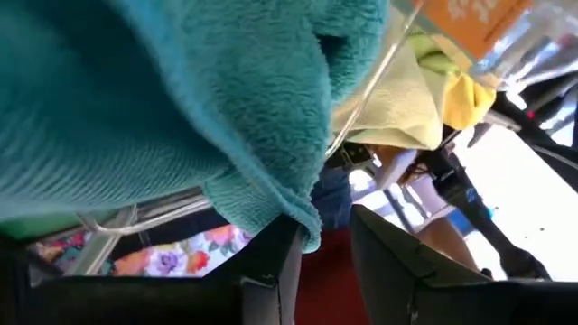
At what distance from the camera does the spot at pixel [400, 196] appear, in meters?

approximately 3.077 meters

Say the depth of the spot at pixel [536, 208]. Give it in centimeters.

approximately 274.5 centimeters

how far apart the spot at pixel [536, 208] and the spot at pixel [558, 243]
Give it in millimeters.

approximately 329 millimeters

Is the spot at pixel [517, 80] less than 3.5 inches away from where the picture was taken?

no

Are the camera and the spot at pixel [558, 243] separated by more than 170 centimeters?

yes

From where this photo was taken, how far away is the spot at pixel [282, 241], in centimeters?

approximately 7.3 centimeters

